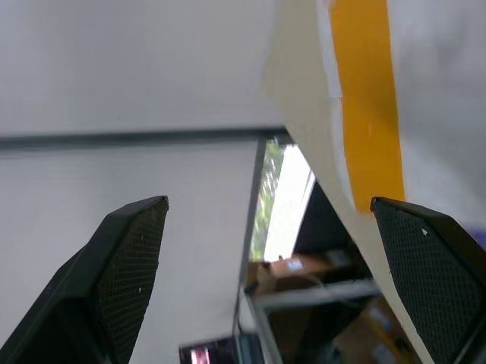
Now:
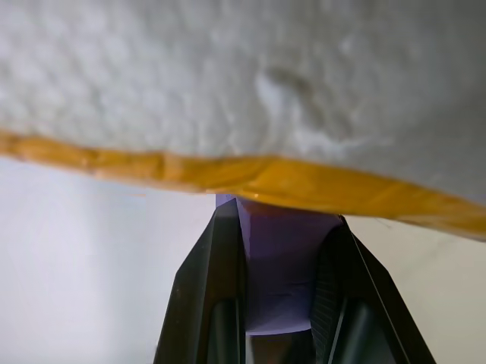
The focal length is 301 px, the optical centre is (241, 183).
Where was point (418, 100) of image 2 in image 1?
out of view
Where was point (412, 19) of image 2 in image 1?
out of view
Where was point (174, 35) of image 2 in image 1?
out of view
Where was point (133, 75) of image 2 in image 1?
out of view
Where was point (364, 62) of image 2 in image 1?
out of view
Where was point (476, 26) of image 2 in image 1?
out of view
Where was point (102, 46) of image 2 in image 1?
out of view
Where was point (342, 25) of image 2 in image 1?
out of view
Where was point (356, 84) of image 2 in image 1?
out of view
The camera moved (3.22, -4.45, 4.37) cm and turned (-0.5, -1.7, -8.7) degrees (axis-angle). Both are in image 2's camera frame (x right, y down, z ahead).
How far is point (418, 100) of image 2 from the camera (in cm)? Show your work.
Same point in image 1: out of view, so can't triangulate
Depth by eye ≈ 5.8 cm
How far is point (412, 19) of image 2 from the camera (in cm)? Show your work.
Same point in image 1: out of view, so can't triangulate
Depth by eye ≈ 5.2 cm
